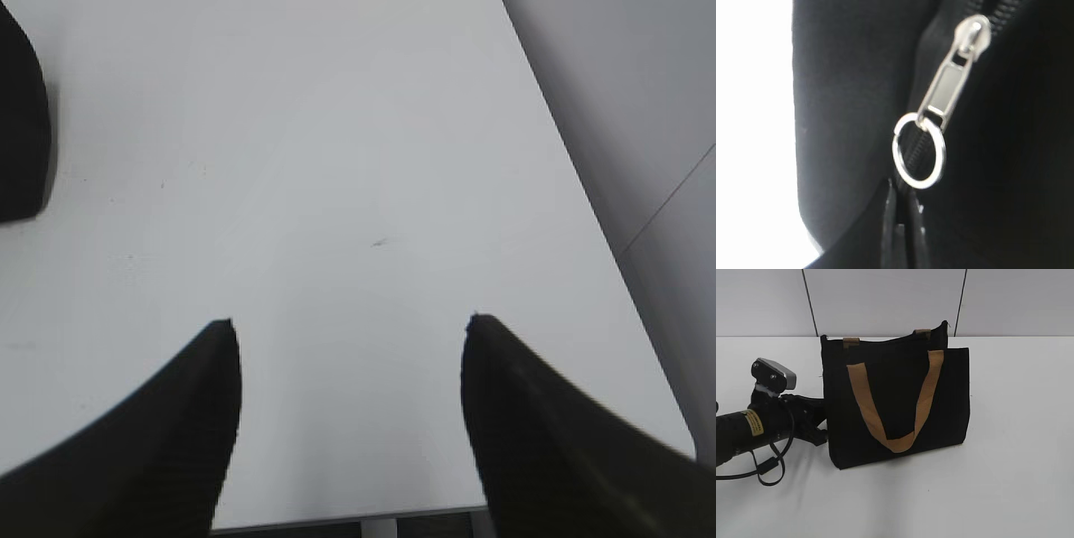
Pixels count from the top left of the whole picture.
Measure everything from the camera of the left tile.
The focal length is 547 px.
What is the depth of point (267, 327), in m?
0.361
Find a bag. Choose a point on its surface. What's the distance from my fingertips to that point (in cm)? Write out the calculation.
Where the fingertips would meet: pixel (355, 364), depth ≈ 12.1 cm
Bag: pixel (17, 124), depth ≈ 38.1 cm
Ahead = object depth − fingertip depth = 38.1 − 12.1 = 26.0 cm
Right of the fingertips ≈ -23.5 cm
Down from the fingertips ≈ -11.1 cm
Straight-line distance = √(ahead² + right² + down²) = √(26.0² + (-23.5)² + (-11.1)²) = 36.8 cm
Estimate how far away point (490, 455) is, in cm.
10.4
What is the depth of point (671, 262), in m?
0.415
